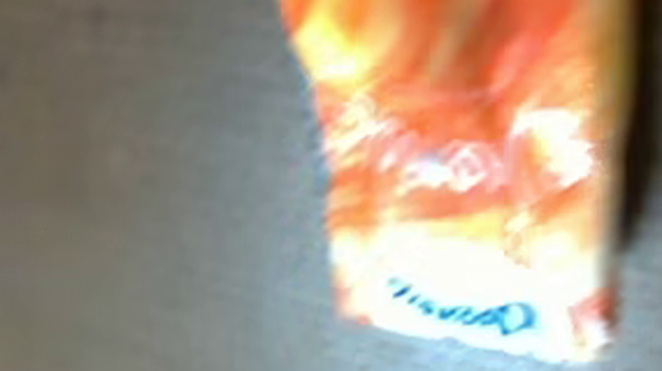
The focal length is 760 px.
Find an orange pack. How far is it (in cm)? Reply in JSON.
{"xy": [463, 28], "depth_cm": 10.9}
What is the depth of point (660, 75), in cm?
12.8
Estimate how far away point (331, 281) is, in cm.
18.4
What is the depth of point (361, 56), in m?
0.116
